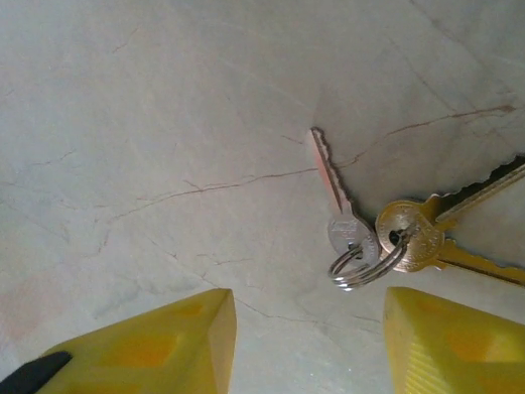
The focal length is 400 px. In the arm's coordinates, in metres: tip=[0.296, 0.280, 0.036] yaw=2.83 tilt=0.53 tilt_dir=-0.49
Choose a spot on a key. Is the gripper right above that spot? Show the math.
Key: at (425, 221)
Spot straight below the gripper: (349, 256)
Gap right in the picture ≈ 0.020 m
Gap up in the picture ≈ 0.019 m
Picture right, in the arm's axes = (cos(yaw), sin(yaw)) = (cos(2.83), sin(2.83)) = (-0.952, 0.307)
Picture up, in the arm's axes = (-sin(yaw), cos(yaw)) = (-0.307, -0.952)
Move = gap right × picture right + gap up × picture up = 0.020 × (-0.952, 0.307) + 0.019 × (-0.307, -0.952) = (-0.025, -0.012) m
Goal = tip + move = (0.296, 0.280) + (-0.025, -0.012) = (0.271, 0.268) m
Distance to move = √((-0.025)² + (-0.012)²) = 0.028 m
Lined up (within 0.02 m)? 0.028 ≥ 0.02, so no
